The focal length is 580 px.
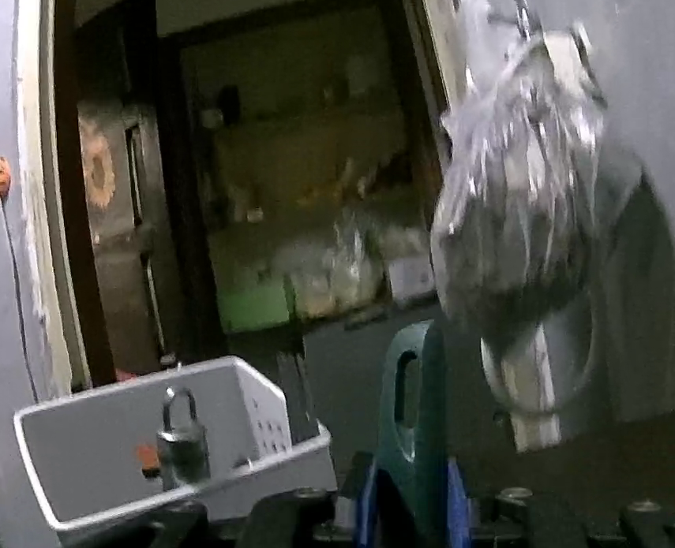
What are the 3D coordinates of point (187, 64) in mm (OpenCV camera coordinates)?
(-629, -863, 2252)

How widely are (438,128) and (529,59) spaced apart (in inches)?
55.11

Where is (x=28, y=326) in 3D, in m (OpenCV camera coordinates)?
(-0.531, 0.078, 0.901)

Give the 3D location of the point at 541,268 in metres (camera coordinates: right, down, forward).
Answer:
(0.194, -0.007, 0.536)

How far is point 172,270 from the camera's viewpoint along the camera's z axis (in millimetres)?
1694

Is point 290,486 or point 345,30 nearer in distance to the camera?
point 290,486

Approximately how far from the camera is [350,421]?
122.7cm

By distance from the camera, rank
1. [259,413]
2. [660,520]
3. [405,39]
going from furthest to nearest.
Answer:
[405,39] > [259,413] > [660,520]

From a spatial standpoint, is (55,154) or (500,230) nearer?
(500,230)

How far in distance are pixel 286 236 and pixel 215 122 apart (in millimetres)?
541

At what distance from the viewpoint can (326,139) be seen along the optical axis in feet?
7.137

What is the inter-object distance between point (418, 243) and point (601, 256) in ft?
4.988

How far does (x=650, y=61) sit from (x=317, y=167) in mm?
1716

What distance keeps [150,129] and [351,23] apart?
3.132 feet

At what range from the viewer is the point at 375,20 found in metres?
2.184

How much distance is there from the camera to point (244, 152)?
2195 millimetres

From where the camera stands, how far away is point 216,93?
223.2cm

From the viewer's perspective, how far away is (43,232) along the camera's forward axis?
35.95 inches

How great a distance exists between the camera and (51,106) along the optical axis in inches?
37.92

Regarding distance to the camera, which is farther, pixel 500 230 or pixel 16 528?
pixel 16 528

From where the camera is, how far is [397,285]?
2.045 m

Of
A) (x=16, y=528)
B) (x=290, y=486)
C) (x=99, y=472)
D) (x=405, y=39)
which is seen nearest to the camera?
(x=290, y=486)

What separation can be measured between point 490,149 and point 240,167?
1729 mm
